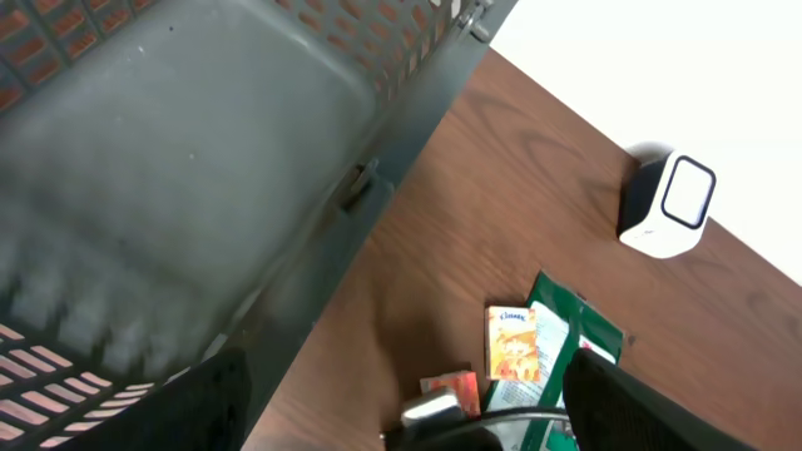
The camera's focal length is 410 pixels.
<question>Determine the 3D coordinates of the package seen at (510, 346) in the camera frame, defined as x right, y down, z forward, and express them in m.</question>
<answer>0.110, 0.124, 0.418</answer>
